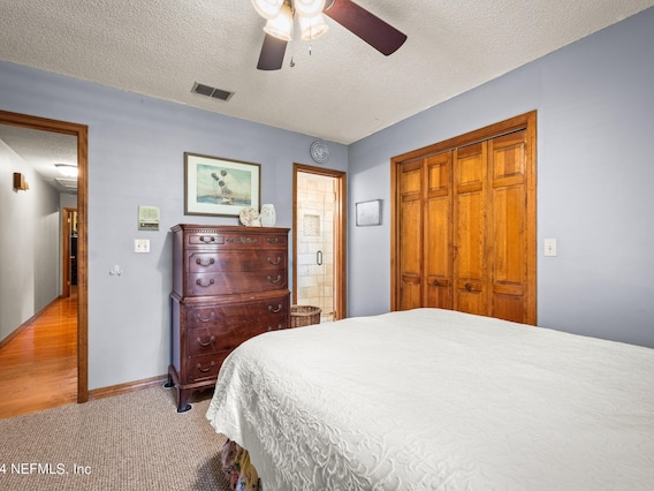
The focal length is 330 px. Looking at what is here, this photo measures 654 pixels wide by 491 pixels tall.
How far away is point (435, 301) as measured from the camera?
3.16 metres

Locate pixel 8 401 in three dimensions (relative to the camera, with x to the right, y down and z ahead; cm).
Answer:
(-250, 123, 262)

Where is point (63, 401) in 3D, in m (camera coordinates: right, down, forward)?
(-2.07, 1.23, 2.62)

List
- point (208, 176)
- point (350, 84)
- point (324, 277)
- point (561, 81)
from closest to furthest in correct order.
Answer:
1. point (561, 81)
2. point (350, 84)
3. point (208, 176)
4. point (324, 277)

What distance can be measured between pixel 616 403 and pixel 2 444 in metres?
3.13

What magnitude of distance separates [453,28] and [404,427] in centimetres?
223

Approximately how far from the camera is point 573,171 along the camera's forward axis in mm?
2137

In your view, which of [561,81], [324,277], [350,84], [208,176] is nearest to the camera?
[561,81]

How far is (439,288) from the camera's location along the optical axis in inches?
123

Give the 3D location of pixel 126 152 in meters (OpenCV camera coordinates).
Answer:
(-1.71, -0.79, 2.82)

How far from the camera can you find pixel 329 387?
3.33ft

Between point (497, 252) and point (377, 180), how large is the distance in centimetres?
165

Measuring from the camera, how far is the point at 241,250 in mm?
2825

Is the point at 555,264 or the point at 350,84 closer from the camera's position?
the point at 555,264

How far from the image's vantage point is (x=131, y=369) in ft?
9.31

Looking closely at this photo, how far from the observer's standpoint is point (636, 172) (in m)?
1.87

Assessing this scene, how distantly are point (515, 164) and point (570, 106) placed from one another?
1.62 ft

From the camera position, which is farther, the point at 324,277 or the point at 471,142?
the point at 324,277

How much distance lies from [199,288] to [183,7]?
187cm

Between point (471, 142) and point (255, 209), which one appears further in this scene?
point (255, 209)

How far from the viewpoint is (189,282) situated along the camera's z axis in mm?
2601

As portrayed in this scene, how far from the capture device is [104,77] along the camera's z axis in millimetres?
2600

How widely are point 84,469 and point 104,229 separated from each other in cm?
172
